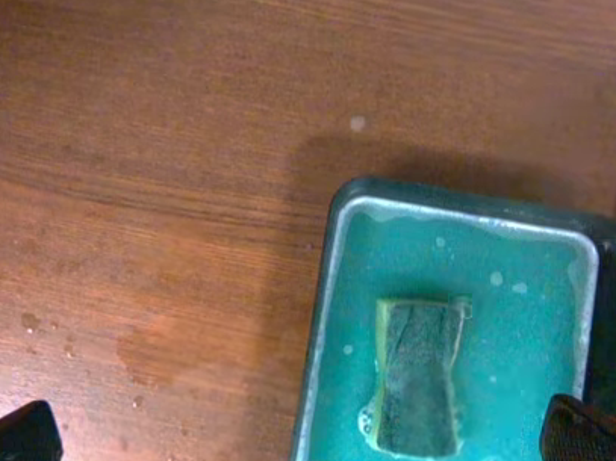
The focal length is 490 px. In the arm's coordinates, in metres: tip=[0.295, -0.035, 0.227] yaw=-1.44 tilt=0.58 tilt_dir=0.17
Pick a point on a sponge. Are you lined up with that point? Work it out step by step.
Sponge: pixel (418, 325)
Spot straight below the gripper: (310, 346)
Offset right in the picture ~ 0.071 m
Offset up in the picture ~ 0.015 m
Picture right, in the arm's axes = (cos(yaw), sin(yaw)) = (cos(-1.44), sin(-1.44)) = (0.130, -0.991)
Picture up, in the arm's axes = (-sin(yaw), cos(yaw)) = (0.991, 0.130)
Move = offset right * picture right + offset up * picture up = 0.071 * (0.130, -0.991) + 0.015 * (0.991, 0.130) = (0.024, -0.068) m
New position = tip + move = (0.295, -0.035) + (0.024, -0.068) = (0.319, -0.103) m
Length of the move = sqrt(0.024**2 + (-0.068)**2) = 0.072 m
Lined up (within 0.02 m)? 0.072 >= 0.02, so no
